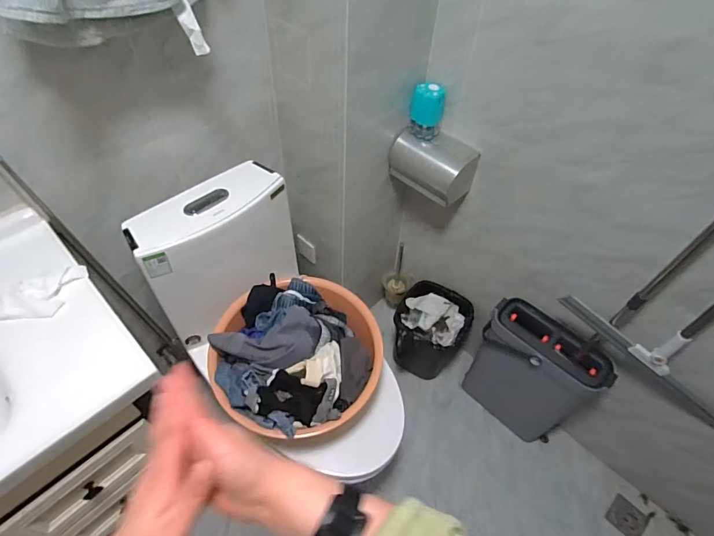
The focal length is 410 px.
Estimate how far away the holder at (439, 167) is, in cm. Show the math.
Endpoints: (393, 142), (472, 184)
Real size ≈ 24.6 cm
Size in pixels = √((472 - 393)² + (184 - 142)²) = 89 px
Depth = focal length · real size / size in pixels = 410 · 24.6 / 89 = 113.3 cm
